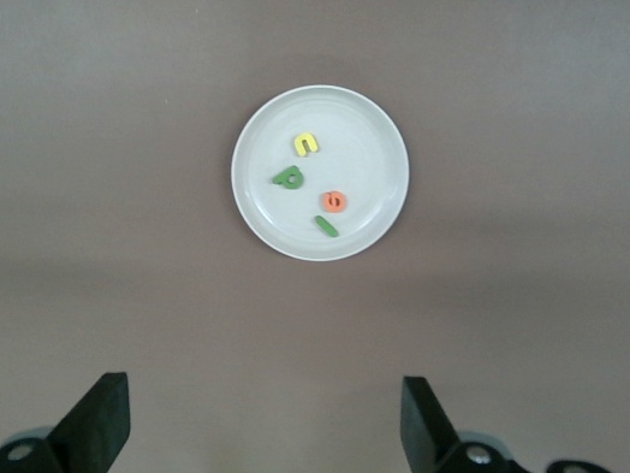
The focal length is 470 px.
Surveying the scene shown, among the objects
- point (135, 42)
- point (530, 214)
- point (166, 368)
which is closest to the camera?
point (135, 42)

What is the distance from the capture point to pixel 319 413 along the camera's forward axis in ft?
2.060

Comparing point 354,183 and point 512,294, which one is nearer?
point 354,183

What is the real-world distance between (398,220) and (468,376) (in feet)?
0.756

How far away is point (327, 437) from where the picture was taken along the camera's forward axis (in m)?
0.638

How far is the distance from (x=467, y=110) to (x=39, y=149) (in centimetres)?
49.7

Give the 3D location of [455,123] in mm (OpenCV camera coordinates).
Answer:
(159, -129, 530)

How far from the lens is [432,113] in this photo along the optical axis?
1.727 feet

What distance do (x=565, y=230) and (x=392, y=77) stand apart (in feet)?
0.915

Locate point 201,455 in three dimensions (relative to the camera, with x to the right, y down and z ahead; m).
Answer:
(-0.156, 0.301, 0.644)

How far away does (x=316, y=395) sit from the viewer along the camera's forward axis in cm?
62.0

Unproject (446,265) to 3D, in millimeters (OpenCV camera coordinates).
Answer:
(160, 35, 575)

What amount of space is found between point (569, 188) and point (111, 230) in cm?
54.9

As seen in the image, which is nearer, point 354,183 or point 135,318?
point 354,183

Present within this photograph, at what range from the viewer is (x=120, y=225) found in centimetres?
55.4

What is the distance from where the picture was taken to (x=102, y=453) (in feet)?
0.429

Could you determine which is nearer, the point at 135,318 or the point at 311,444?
the point at 135,318

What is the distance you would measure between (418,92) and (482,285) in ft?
0.815

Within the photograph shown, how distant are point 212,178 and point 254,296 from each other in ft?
0.508

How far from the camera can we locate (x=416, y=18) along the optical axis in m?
0.499

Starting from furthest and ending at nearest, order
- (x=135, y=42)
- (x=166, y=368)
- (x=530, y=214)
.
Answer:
(x=166, y=368)
(x=530, y=214)
(x=135, y=42)

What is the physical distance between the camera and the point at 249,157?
0.523 meters

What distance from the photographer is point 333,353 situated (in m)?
0.604
